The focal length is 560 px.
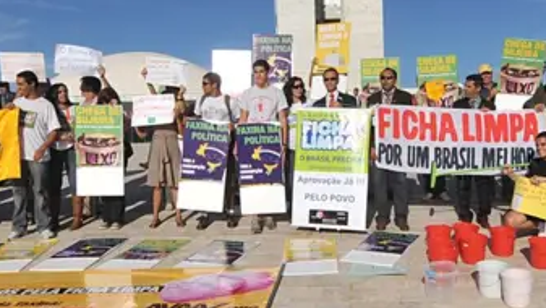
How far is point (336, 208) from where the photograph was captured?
272 inches

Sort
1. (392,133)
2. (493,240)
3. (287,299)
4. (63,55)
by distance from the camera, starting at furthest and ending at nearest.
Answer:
(63,55)
(392,133)
(493,240)
(287,299)

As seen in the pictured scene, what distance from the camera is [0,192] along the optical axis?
11754mm

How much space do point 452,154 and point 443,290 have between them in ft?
7.74

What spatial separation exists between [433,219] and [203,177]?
10.5 ft

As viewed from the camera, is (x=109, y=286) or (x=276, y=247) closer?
(x=109, y=286)

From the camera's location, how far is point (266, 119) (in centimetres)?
731

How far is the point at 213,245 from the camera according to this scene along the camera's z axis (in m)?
6.58

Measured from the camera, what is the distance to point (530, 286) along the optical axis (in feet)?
14.1

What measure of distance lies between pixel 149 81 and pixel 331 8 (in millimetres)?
37217

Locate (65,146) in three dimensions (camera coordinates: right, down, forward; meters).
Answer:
(-2.77, -0.11, 7.68)

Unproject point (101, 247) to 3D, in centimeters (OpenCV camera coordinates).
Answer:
(-197, 106, 666)

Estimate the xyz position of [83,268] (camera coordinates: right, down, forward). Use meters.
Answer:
(-1.90, 1.14, 5.84)

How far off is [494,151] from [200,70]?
160ft

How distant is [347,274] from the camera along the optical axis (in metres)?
5.34

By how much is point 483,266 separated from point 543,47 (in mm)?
5136

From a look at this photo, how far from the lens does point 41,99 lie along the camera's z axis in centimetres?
728

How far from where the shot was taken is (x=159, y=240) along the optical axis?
697 cm

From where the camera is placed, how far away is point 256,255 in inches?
244

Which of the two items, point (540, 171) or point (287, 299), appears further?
point (540, 171)

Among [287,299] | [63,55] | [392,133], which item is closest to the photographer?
[287,299]

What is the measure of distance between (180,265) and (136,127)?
2.45 meters

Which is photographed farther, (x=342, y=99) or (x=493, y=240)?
(x=342, y=99)
